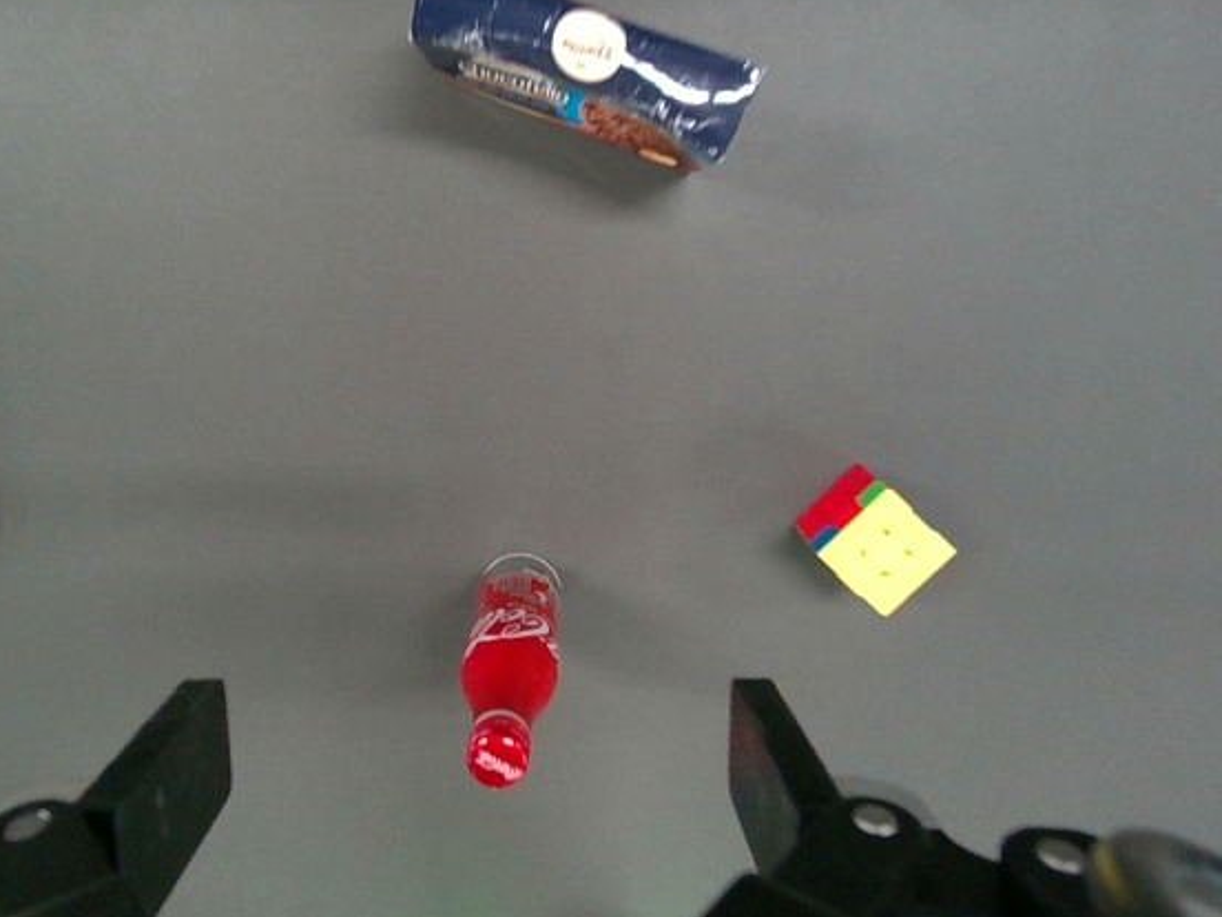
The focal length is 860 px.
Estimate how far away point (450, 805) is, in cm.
59.2
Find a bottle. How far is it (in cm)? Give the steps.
Location: (510, 654)
Edges: (463, 669), (556, 672)
Size in pixels = √((556 − 463)² + (672 − 669)²) = 93 px
True size ≈ 4.9 cm
Depth = focal length × true size / size in pixels = 860 × 4.9 / 93 = 45.3 cm
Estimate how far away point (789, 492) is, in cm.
53.9
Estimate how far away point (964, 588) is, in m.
0.55
